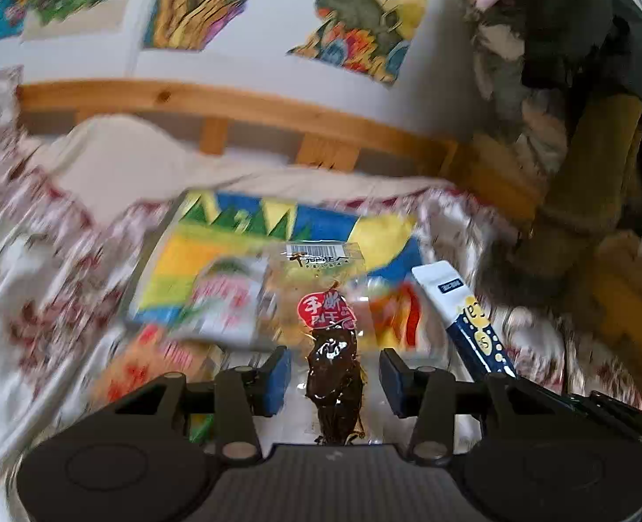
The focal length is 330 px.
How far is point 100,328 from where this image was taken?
0.26m

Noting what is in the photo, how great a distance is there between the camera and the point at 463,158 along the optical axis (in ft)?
2.13

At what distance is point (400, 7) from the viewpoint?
1.647 feet

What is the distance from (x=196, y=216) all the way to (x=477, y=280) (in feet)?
1.35

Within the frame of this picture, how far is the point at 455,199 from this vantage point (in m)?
0.53

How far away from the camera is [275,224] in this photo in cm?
47.1

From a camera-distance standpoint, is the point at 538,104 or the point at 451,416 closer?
the point at 451,416

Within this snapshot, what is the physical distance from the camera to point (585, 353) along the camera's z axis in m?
0.33

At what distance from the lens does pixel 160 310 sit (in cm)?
32.1

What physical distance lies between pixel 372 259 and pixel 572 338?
319mm

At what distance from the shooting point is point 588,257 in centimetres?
35.7

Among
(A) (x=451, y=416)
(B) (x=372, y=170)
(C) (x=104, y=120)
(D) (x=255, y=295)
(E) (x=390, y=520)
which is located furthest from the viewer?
(B) (x=372, y=170)

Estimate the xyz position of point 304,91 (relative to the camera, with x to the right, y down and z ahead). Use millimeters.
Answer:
(-36, -336, 582)

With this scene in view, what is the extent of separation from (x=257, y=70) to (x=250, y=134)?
13.0cm

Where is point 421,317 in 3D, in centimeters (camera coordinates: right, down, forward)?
(9.6, 5.4, 29.8)

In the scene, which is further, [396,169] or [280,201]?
[396,169]

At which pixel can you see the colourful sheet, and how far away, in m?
(245, 236), 0.447 m

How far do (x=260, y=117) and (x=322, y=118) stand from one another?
0.11m
